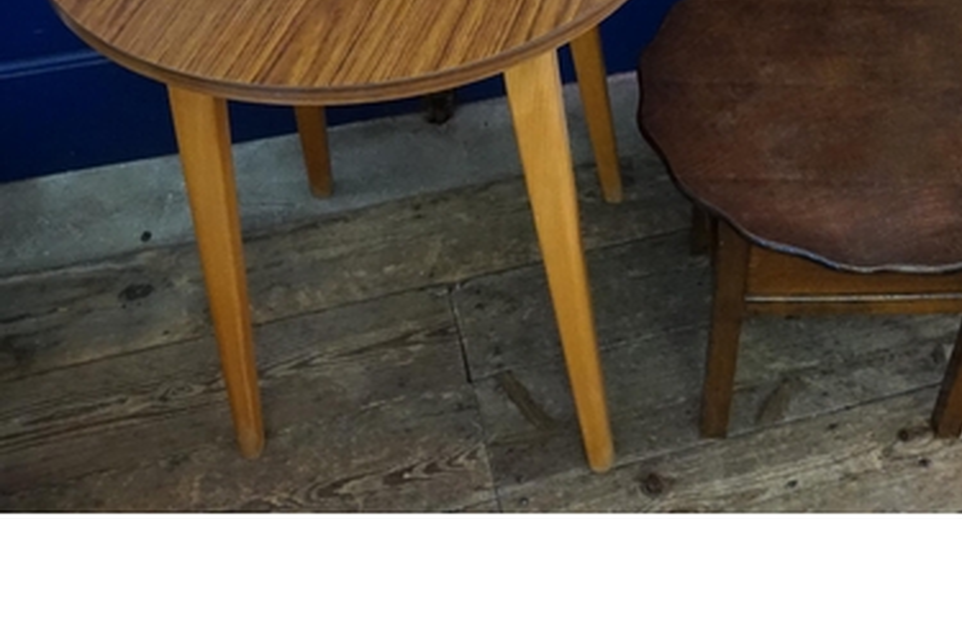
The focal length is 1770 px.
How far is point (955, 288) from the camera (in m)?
2.330
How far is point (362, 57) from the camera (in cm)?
197.2
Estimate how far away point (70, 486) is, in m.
2.574
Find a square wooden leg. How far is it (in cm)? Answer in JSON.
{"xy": [724, 329], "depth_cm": 241.5}
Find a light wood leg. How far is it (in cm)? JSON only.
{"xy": [560, 237], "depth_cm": 227.5}
